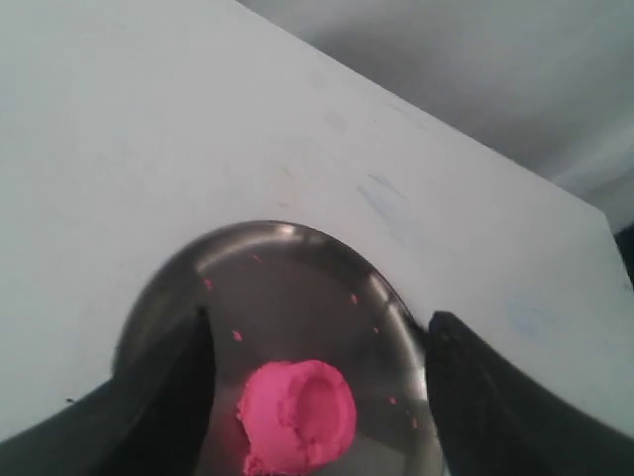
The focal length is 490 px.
Q: Could you estimate how far the dough seen at x=298, y=415 is from the camera, in m? Reply in plain English.
A: It's 0.30 metres away.
Q: If you measured from the camera, would the spot at pixel x=308, y=62 or the spot at pixel x=399, y=434 be closer? Reply in plain English.
A: The spot at pixel x=399, y=434 is closer.
Q: How far off is the spot at pixel x=360, y=221 from whoever took this picture, in m? Reply in plain English.
A: Looks like 0.49 metres.
Q: Is the spot at pixel x=228, y=322 in front of the spot at pixel x=202, y=21, as seen from the camera? Answer yes or no.
A: yes
Q: Please report the distance between the lens and the spot at pixel x=377, y=49. Report lengths in m. Reply in plain English.
A: Roughly 0.69 metres from the viewpoint.
Q: Please determine how far apart the dough seen at x=298, y=415 and the spot at pixel x=377, y=49 are. Report lengths in m. Reply in plain English.
A: ~0.54 metres
Q: Check: the spot at pixel x=567, y=145 nearer than 0.6 metres to camera? Answer yes or no.
A: no
Q: Estimate the true distance between the spot at pixel x=567, y=145 and the spot at pixel x=228, y=322. Report lengths in m. Reply in plain English.
A: Just about 0.72 metres.
